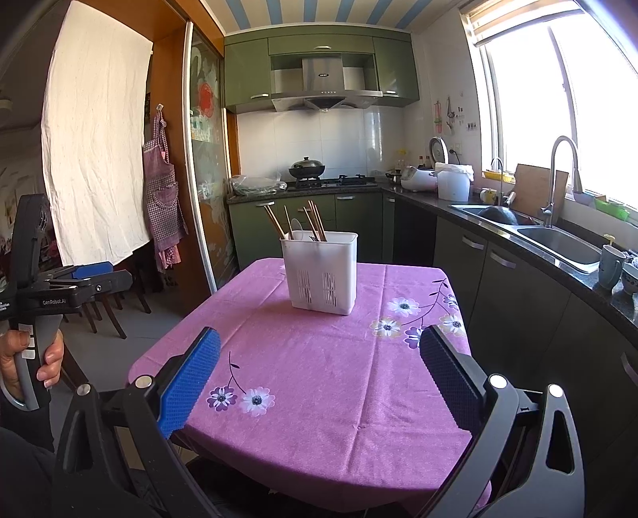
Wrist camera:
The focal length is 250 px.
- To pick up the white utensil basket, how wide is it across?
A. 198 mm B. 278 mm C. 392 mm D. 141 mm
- D
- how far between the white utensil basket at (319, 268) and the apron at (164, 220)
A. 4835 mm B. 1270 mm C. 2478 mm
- B
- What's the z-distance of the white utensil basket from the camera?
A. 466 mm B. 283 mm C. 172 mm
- A
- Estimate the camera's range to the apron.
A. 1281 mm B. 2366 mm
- A
